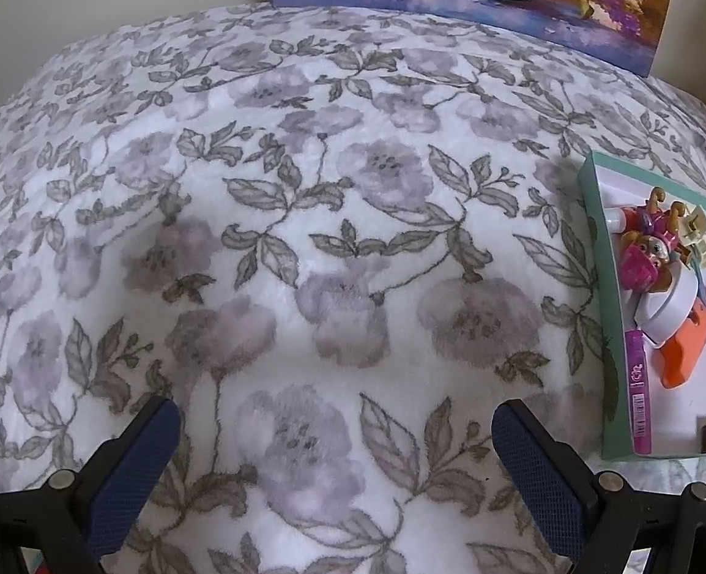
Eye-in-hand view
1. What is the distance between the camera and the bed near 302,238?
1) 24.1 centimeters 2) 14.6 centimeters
1
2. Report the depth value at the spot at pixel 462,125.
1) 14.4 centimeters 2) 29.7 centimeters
2
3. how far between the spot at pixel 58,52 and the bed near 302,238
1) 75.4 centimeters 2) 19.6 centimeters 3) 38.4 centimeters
1
